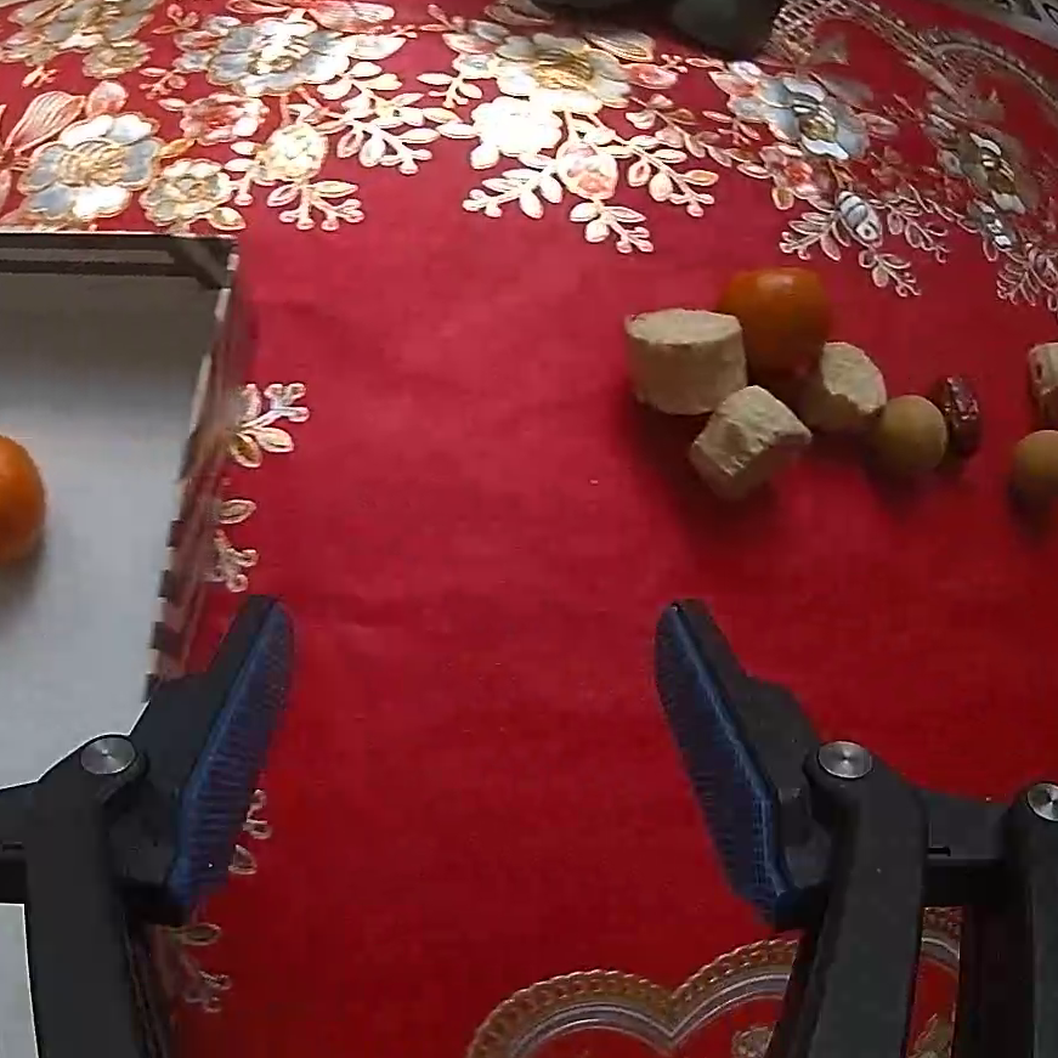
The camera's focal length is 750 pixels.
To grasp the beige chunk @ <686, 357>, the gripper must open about 30 mm.
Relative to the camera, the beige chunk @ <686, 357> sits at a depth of 179 mm.
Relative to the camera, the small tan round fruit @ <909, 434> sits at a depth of 189 mm.
